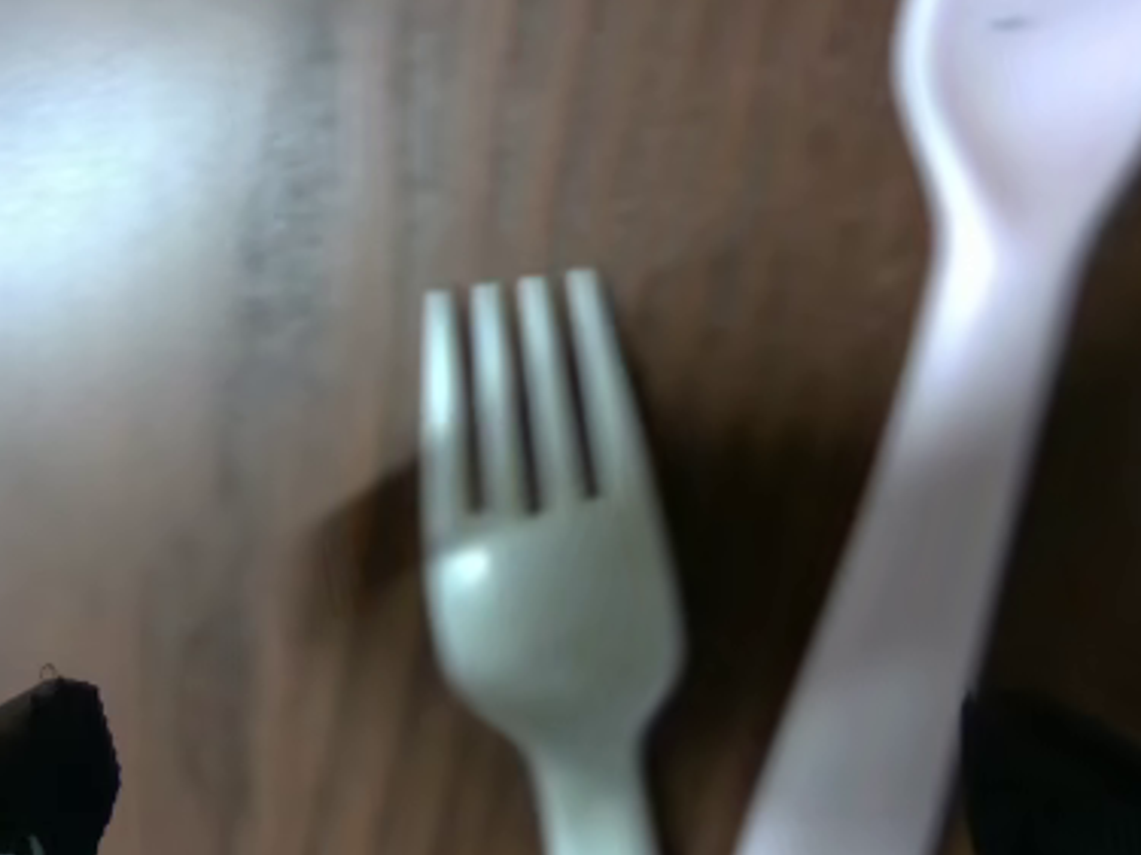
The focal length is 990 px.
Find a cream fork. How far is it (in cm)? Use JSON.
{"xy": [549, 570], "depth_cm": 11.2}
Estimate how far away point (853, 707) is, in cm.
12.0
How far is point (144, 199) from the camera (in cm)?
10.8
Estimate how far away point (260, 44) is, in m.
0.102
